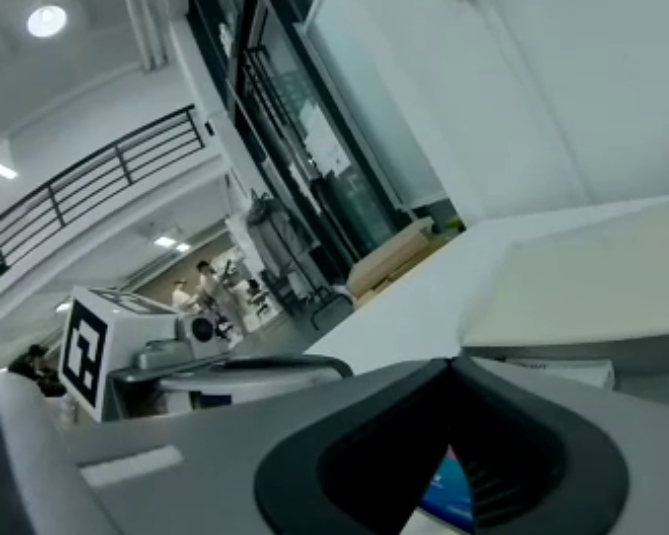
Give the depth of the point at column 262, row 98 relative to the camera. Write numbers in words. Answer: Two hundred thirty centimetres.
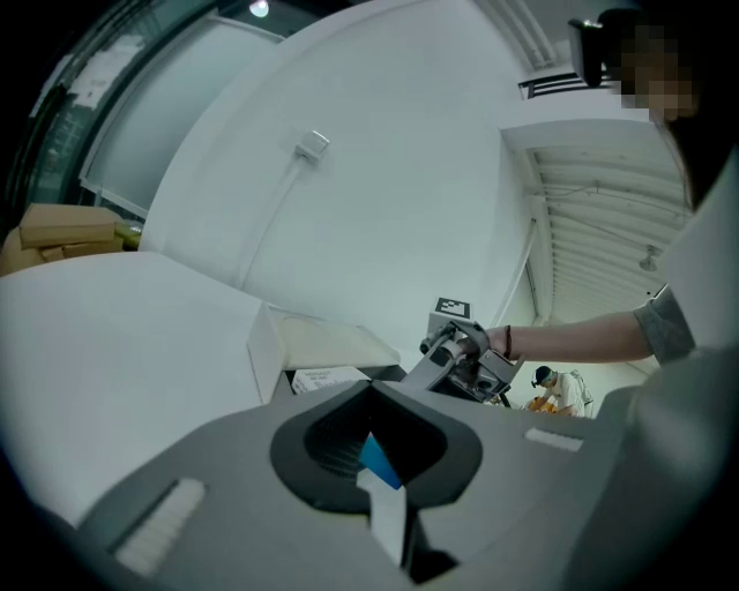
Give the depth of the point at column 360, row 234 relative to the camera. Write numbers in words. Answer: Sixty-one centimetres.
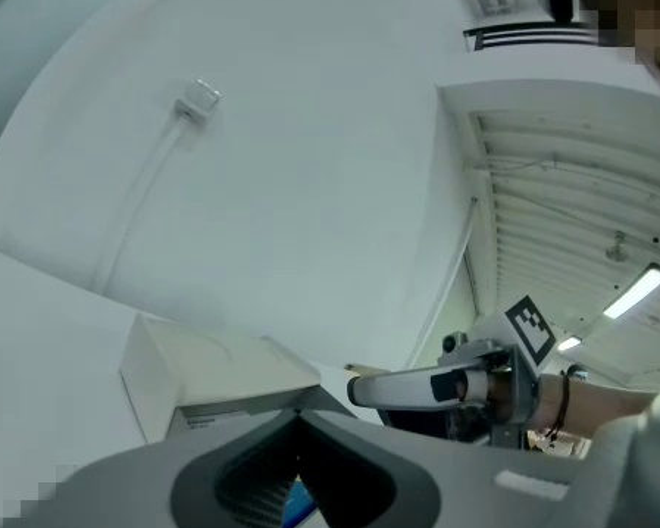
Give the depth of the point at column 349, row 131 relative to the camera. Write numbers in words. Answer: Seventy-five centimetres.
